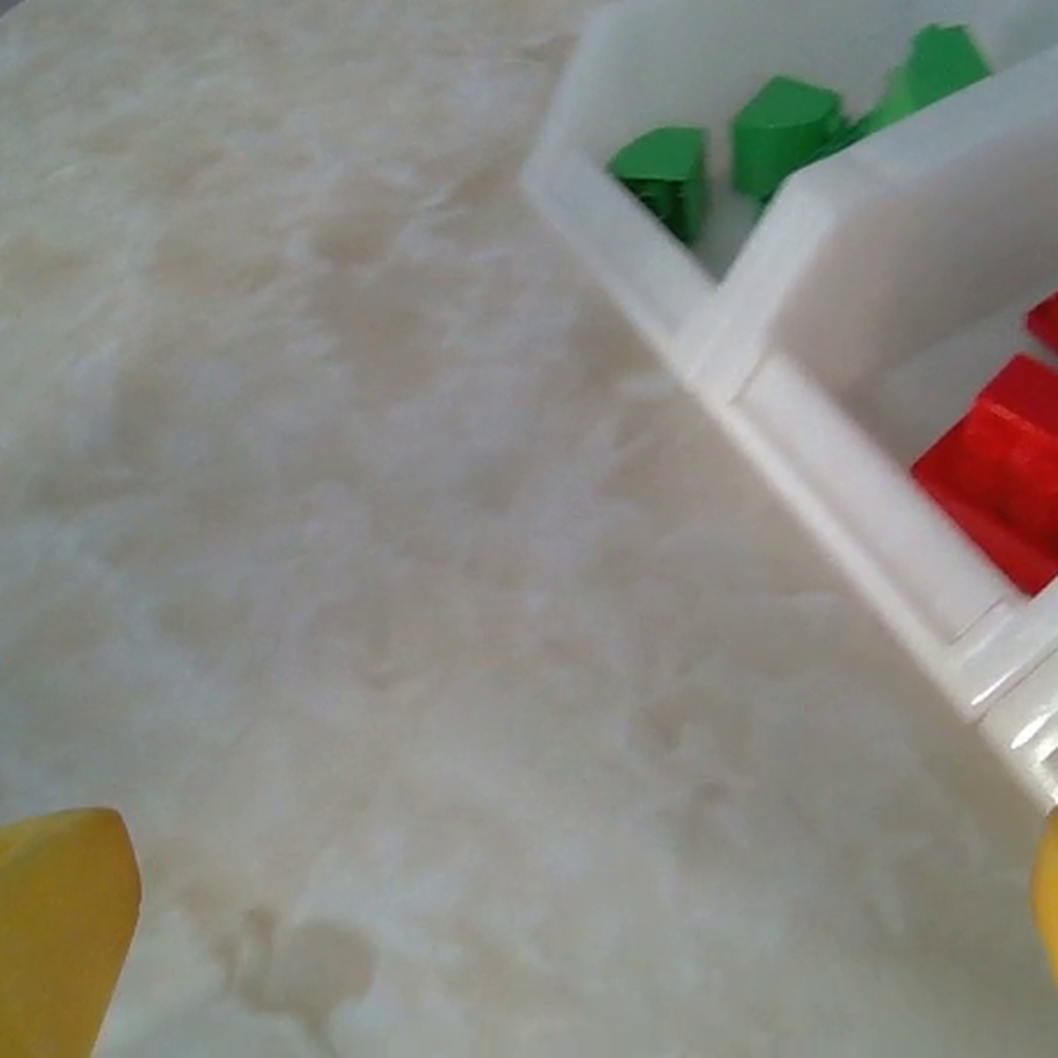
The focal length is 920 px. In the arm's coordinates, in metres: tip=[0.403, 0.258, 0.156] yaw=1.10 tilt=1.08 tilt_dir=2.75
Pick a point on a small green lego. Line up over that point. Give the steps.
Small green lego: pixel (945, 63)
Where the gripper would land: (685, 1025)
Offset right in the image ≈ 0.100 m
Offset up in the image ≈ 0.235 m
Image right, in the arm's axes = (cos(yaw), sin(yaw)) = (cos(1.10), sin(1.10)) = (0.454, 0.891)
Image up, in the arm's axes = (-sin(yaw), cos(yaw)) = (-0.891, 0.454)
Move = offset right * image right + offset up * image up = 0.100 * (0.454, 0.891) + 0.235 * (-0.891, 0.454) = (-0.164, 0.196) m
New position = tip + move = (0.403, 0.258) + (-0.164, 0.196) = (0.239, 0.454) m
Length of the move = sqrt((-0.164)^2 + 0.196^2) = 0.256 m
Lined up already (within 0.02 m)? 0.256 >= 0.02, so no
